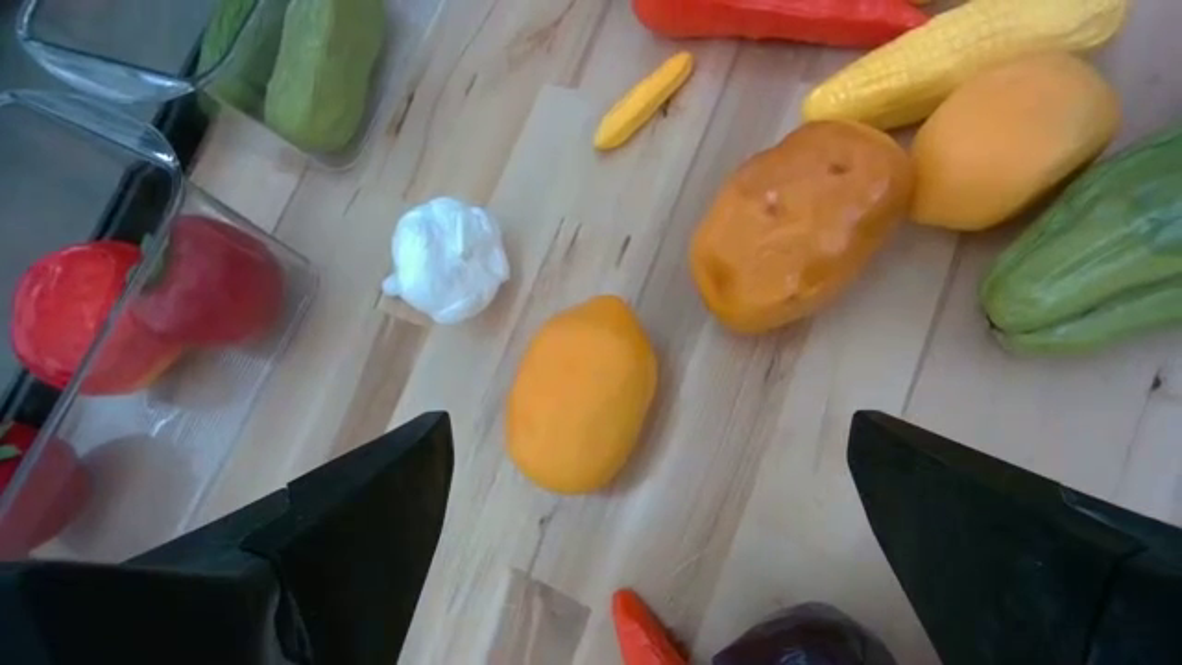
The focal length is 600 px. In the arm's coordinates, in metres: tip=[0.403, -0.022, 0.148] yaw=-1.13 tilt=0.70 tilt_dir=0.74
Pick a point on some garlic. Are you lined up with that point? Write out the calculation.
Garlic: pixel (449, 276)
Going straight down, the gripper lands at: (711, 493)
Error right in the picture ~ -0.106 m
Error up in the picture ~ 0.093 m
Picture right, in the arm's axes = (cos(yaw), sin(yaw)) = (cos(-1.13), sin(-1.13)) = (0.427, -0.904)
Picture up, in the arm's axes = (-sin(yaw), cos(yaw)) = (0.904, 0.427)
Move = error right * picture right + error up * picture up = -0.106 * (0.427, -0.904) + 0.093 * (0.904, 0.427) = (0.039, 0.136) m
Target = tip + move = (0.403, -0.022) + (0.039, 0.136) = (0.442, 0.114) m
Distance to move = sqrt(0.039**2 + 0.136**2) = 0.141 m
Lined up (within 0.02 m)? 0.141 >= 0.02, so no
